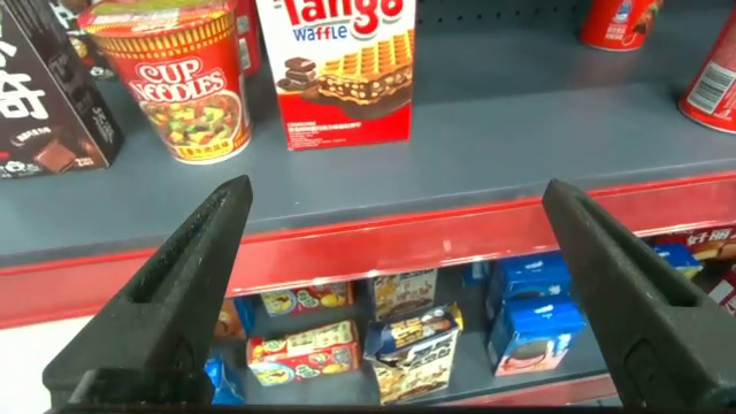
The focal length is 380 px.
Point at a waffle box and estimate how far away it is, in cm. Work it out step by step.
Position in the image: (335, 69)
Endpoints: (273, 75), (413, 75)
Size in the image = 413 - 273 = 140 px
Actual size: about 9.8 cm
Distance = focal length * actual size / size in the image = 380 * 9.8 / 140 = 26.6 cm
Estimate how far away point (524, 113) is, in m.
0.333
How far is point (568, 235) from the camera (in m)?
0.108
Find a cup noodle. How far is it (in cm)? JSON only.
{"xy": [174, 75], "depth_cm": 23.5}
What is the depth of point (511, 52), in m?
0.418
